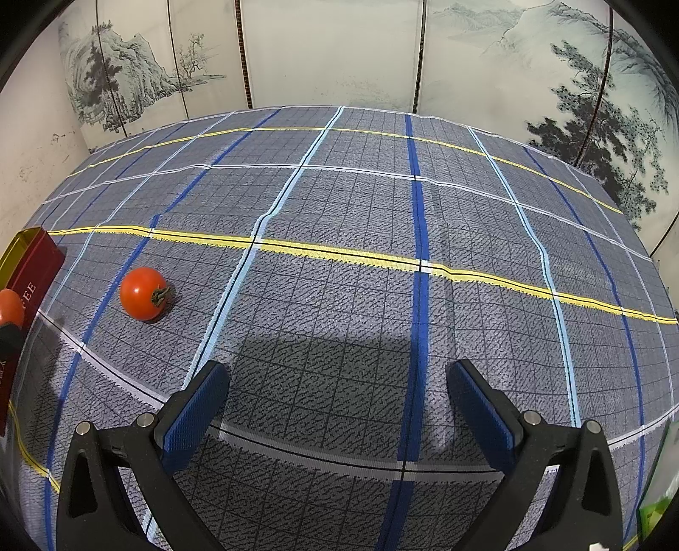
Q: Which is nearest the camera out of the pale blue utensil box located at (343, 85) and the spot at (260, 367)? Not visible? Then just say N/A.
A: N/A
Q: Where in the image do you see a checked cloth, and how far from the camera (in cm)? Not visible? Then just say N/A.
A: (360, 212), 17.7cm
